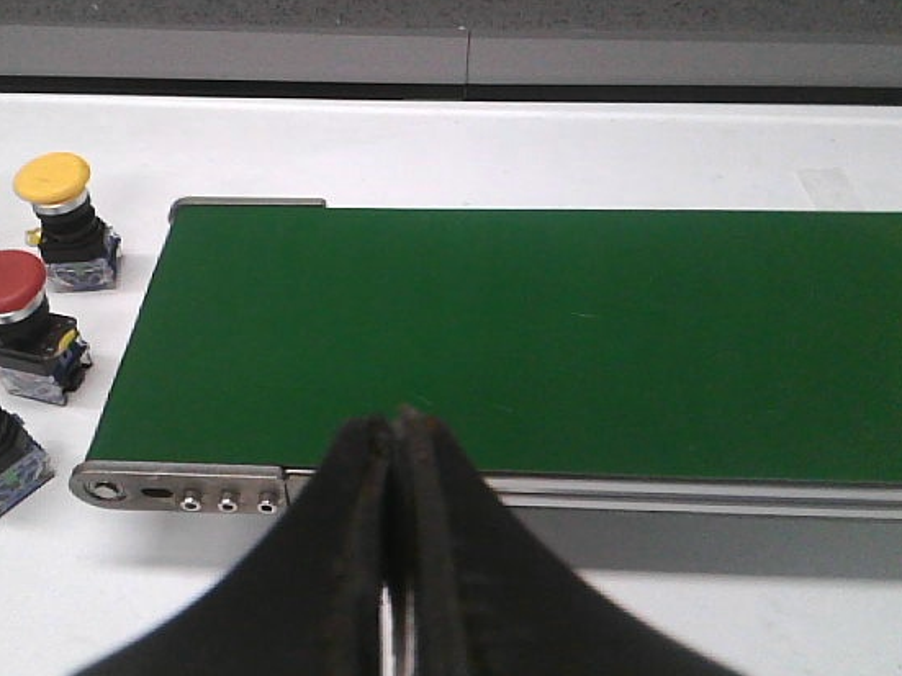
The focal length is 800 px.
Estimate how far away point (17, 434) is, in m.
0.354
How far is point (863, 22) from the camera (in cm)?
52.7
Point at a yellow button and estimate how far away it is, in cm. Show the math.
Pixel: (51, 179)
Edges: (15, 179), (87, 179)
Size in the image = 87 − 15 = 72 px
Real size ≈ 3.6 cm
Distance = focal length × real size ÷ size in the image = 800 × 3.6 ÷ 72 = 40.0 cm
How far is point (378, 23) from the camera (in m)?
0.547
